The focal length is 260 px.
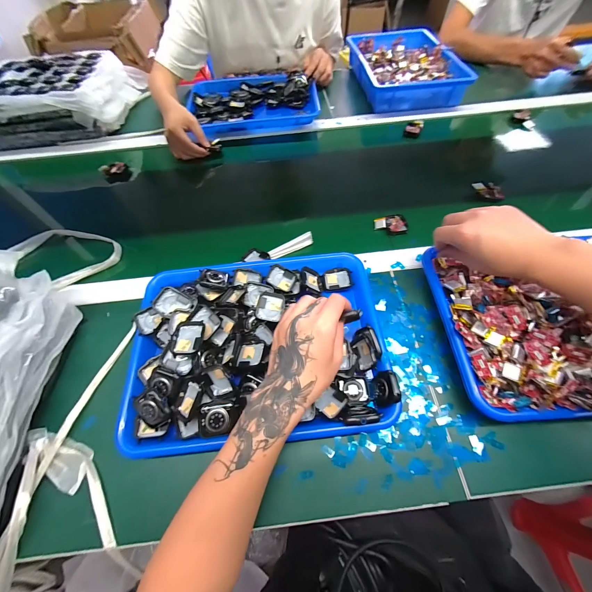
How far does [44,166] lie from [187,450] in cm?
93.7

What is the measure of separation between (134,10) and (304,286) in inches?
77.23

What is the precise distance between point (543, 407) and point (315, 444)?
0.255 m

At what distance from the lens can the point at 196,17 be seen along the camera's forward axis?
62.2 centimetres

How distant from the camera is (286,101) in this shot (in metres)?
0.643

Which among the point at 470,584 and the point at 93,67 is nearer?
the point at 470,584

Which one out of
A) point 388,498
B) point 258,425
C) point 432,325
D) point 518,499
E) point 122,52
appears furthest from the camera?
point 122,52

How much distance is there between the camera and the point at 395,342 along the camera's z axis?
0.361 metres

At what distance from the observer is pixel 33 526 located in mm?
277

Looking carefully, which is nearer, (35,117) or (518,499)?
(35,117)

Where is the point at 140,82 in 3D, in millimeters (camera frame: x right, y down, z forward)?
(-441, -605, 728)

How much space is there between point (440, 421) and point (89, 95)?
3.001 ft

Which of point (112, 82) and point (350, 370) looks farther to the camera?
point (112, 82)

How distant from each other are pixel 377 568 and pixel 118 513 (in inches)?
11.41

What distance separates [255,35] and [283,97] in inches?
8.63

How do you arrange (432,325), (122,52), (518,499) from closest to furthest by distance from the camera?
(432,325)
(518,499)
(122,52)

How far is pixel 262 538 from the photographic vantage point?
25.88 inches

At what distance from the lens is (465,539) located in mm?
351

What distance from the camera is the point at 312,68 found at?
0.681m

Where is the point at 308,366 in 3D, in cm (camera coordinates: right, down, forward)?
(1.2, 6.9, 25.1)

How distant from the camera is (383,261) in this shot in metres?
0.431

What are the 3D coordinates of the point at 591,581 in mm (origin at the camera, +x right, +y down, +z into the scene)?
(698, 673, 606)

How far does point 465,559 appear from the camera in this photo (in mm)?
332
